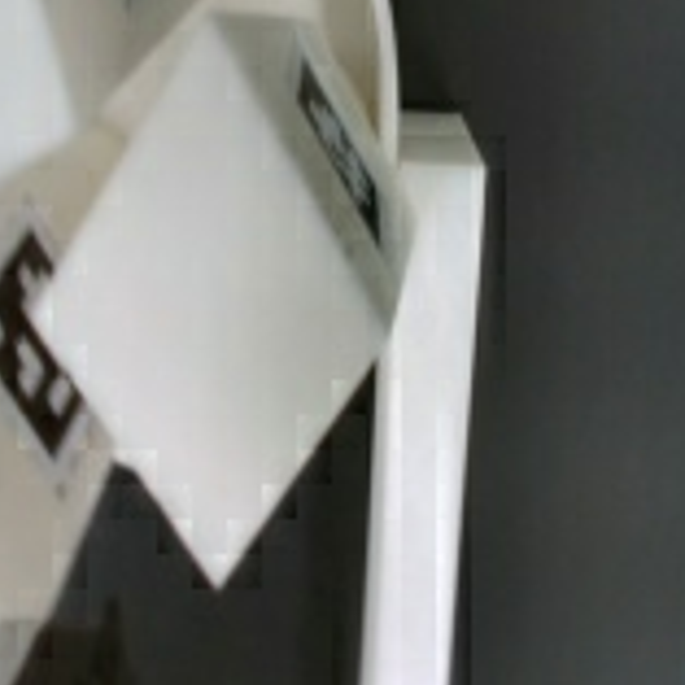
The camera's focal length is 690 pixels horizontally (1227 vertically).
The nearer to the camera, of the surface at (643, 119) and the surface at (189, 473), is the surface at (189, 473).
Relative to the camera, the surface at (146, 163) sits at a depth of 0.091 m.
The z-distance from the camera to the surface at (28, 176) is 0.143 m.
